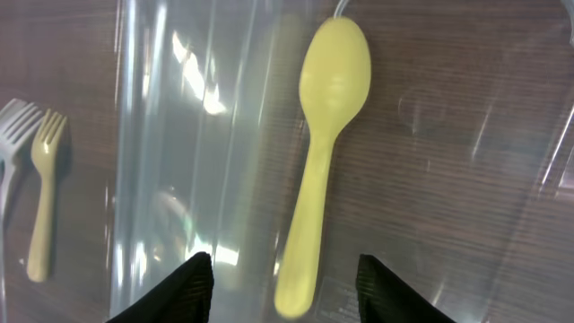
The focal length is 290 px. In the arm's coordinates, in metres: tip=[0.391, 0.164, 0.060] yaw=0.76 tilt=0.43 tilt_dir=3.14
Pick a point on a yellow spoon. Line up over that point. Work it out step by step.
Yellow spoon: pixel (335, 73)
Going straight down, the gripper lands at: (323, 210)
Error right in the image ≈ 0.005 m
Error up in the image ≈ 0.071 m
Image right, in the arm's axes = (cos(yaw), sin(yaw)) = (cos(0.76), sin(0.76)) = (0.725, 0.689)
Image up, in the arm's axes = (-sin(yaw), cos(yaw)) = (-0.689, 0.725)
Move = error right * image right + error up * image up = 0.005 * (0.725, 0.689) + 0.071 * (-0.689, 0.725) = (-0.045, 0.055) m
New position = tip + move = (0.391, 0.164) + (-0.045, 0.055) = (0.346, 0.219) m
Distance to move = sqrt((-0.045)^2 + 0.055^2) = 0.071 m
Lined up to begin with (within 0.02 m)? 0.071 >= 0.02, so no
